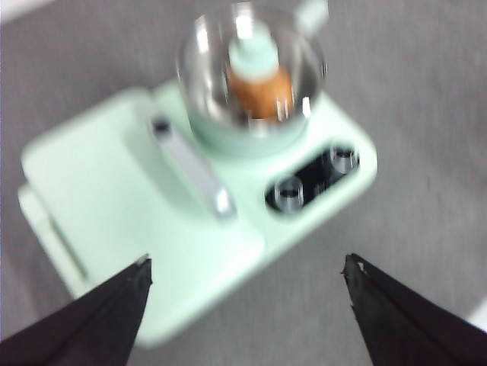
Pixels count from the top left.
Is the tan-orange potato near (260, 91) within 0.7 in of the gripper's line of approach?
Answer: No
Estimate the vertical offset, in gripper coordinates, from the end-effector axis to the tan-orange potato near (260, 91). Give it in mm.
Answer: 35 mm up
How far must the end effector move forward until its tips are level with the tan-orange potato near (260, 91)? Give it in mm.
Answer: 259 mm
